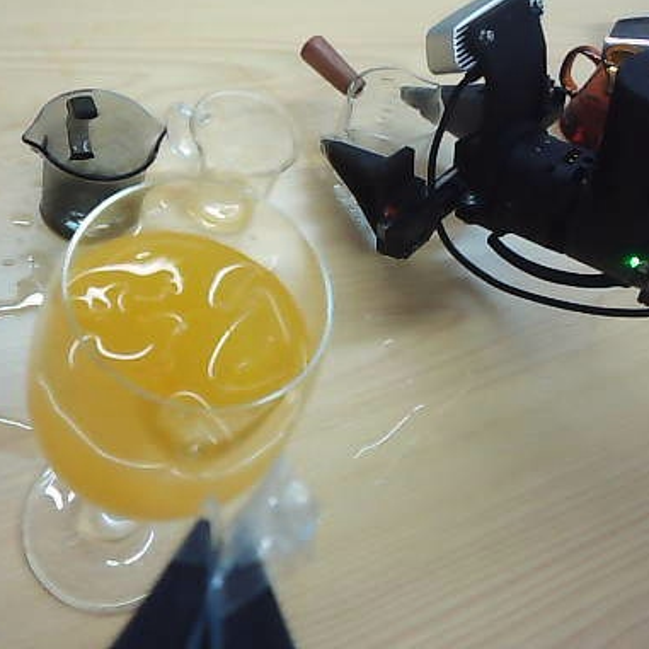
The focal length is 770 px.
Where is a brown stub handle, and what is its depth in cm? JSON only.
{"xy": [319, 53], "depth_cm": 49.8}
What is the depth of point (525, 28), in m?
0.40
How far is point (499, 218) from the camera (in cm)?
42.1
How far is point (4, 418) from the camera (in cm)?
34.9
